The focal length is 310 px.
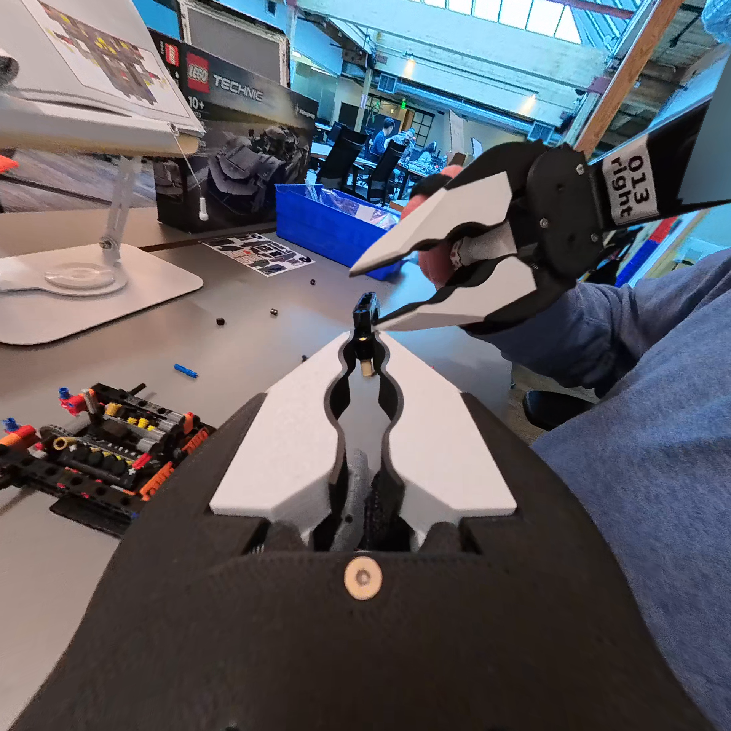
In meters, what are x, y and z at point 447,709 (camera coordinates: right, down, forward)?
(0.010, 0.042, 0.037)

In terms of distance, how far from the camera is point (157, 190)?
21.26 inches

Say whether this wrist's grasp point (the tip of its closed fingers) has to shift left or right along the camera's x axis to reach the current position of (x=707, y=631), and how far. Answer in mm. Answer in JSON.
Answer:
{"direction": "right", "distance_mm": 149}

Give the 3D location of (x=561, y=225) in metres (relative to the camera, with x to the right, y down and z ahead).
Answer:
(0.114, -0.082, 0.180)

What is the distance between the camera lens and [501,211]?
0.170 m

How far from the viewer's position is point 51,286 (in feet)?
1.106

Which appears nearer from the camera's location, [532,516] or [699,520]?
[532,516]

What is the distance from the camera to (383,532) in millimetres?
221

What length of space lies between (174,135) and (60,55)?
97 millimetres

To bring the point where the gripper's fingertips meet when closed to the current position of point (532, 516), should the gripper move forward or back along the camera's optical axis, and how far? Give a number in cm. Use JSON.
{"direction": "back", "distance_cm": 9.0}

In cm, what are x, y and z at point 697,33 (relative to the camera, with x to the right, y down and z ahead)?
(438.2, -438.7, 405.0)

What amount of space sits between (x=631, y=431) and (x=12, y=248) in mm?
680

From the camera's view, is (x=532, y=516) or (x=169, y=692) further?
(x=532, y=516)

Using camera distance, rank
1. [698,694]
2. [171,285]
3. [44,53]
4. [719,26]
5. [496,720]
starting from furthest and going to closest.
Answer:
[719,26] → [171,285] → [44,53] → [698,694] → [496,720]

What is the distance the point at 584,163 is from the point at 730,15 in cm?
479.6

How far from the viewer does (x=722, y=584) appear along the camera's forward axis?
0.137 m

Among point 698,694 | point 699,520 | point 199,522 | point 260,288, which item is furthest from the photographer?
point 260,288

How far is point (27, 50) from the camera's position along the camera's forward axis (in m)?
0.236

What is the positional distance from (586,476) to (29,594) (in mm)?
349

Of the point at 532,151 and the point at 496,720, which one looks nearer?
the point at 496,720

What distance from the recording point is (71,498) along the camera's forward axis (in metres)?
0.189

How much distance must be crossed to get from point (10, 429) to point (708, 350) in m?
0.468

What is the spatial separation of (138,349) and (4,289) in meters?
0.148

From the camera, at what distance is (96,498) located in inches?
7.16

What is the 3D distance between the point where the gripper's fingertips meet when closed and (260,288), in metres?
0.385

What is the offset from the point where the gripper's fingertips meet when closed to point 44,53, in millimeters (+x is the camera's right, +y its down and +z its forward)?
(-259, -237, 96)

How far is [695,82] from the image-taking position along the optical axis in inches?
173.59
